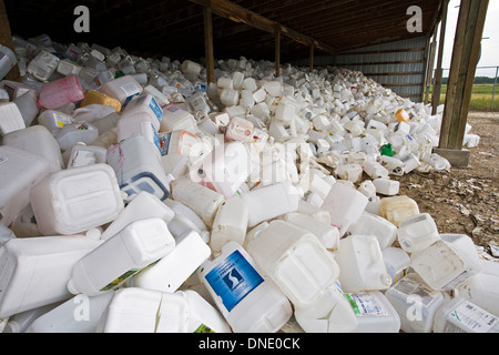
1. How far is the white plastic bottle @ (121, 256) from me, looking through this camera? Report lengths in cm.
91.1
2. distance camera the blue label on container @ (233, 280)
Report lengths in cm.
108.1
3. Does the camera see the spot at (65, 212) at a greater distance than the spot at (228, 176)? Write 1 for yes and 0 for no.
0
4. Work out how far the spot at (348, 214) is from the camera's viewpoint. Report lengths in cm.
160.1
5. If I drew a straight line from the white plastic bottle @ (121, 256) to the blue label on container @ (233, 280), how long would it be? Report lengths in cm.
34.3
